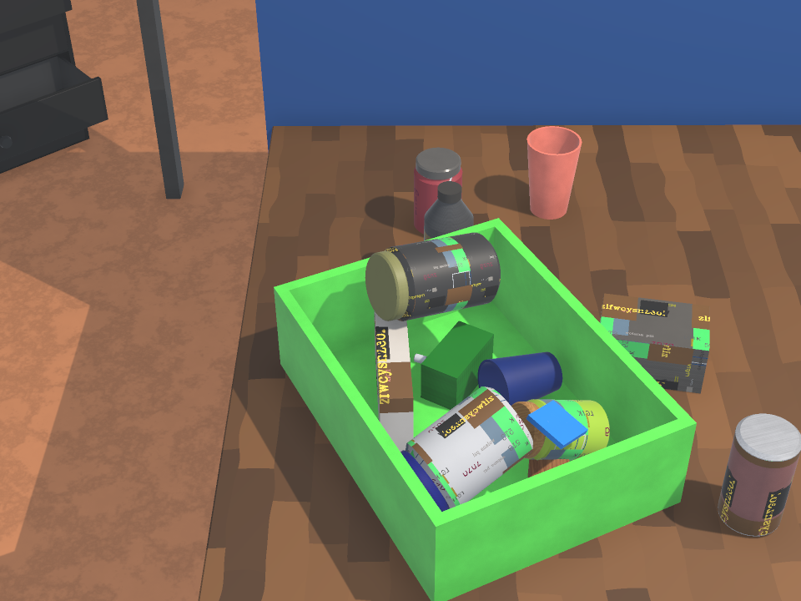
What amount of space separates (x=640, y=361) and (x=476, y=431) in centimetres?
29.8

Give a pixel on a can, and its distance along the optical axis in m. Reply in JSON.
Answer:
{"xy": [759, 474], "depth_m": 1.244}

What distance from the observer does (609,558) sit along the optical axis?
1.284 m

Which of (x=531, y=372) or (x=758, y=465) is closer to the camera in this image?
(x=758, y=465)

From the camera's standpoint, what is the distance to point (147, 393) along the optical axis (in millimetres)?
2346

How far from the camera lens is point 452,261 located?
1.397 meters

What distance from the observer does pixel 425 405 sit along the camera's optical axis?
1.456 meters

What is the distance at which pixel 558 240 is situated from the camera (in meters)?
1.706

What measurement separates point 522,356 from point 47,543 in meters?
1.024

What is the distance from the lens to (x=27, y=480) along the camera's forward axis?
217.9 cm

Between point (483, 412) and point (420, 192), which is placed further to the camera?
point (420, 192)

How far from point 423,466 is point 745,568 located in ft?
1.142

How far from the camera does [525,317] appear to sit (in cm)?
152.6

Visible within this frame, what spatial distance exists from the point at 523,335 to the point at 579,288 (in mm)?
129

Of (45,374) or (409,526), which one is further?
(45,374)

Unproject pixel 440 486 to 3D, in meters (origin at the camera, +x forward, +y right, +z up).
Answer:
(1.242, 0.040, -0.185)

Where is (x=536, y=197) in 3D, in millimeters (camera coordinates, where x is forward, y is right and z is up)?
(1727, 189, 143)

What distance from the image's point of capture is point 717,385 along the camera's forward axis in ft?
4.868
